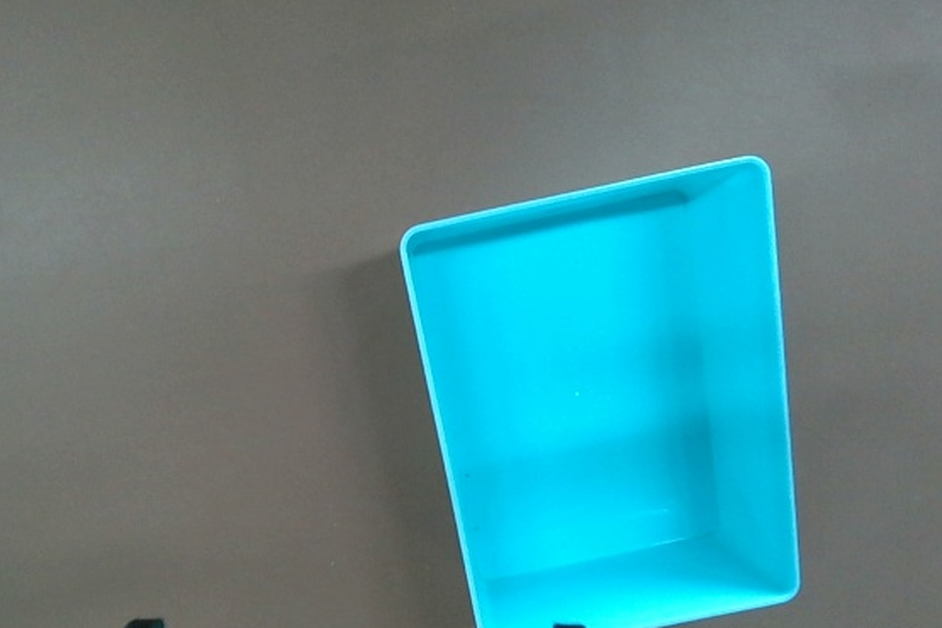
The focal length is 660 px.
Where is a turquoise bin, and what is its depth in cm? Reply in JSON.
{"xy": [598, 328], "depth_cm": 53.2}
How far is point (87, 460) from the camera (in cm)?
54.4
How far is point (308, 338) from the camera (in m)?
0.527
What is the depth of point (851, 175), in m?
0.512
